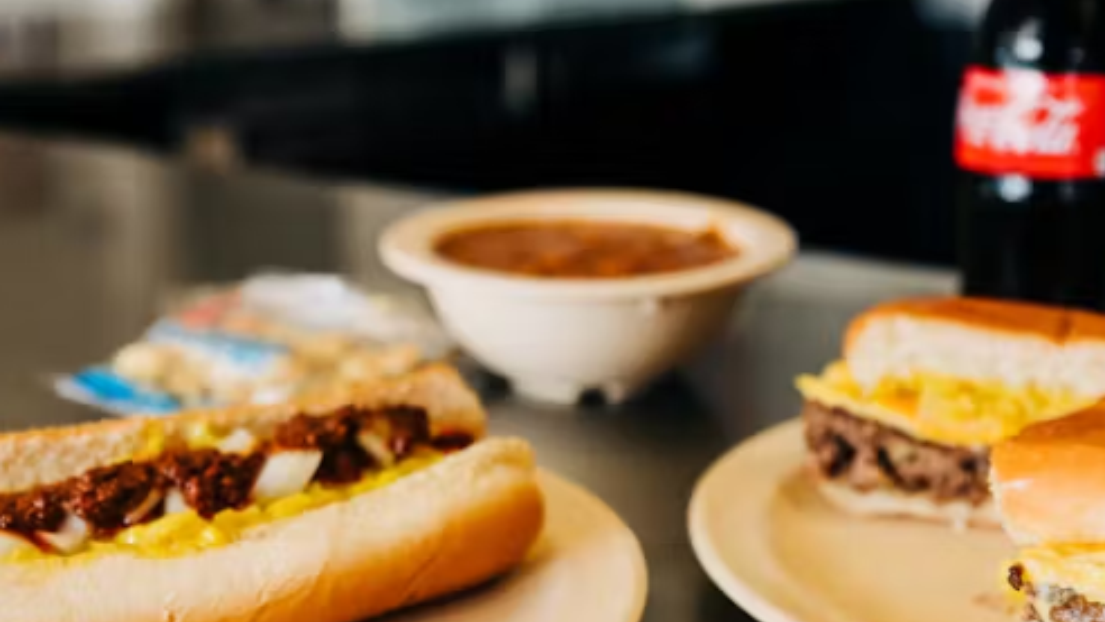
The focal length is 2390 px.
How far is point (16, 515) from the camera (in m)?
0.610
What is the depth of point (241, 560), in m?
0.609
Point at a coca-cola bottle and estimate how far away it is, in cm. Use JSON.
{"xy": [1049, 95], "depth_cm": 78.5}
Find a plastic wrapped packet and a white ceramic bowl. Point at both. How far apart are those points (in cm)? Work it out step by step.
Plastic wrapped packet: pixel (259, 344), depth ≈ 81.8 cm
White ceramic bowl: pixel (587, 308), depth ≈ 77.1 cm
Gap in the image plane ≈ 11.4 cm
Depth gap = 81.8 - 77.1 = 4.7 cm
Total distance = √(gap in the image plane² + depth gap²) = √(11.4² + 4.7²) = 12.3 cm
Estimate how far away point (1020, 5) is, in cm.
82.0
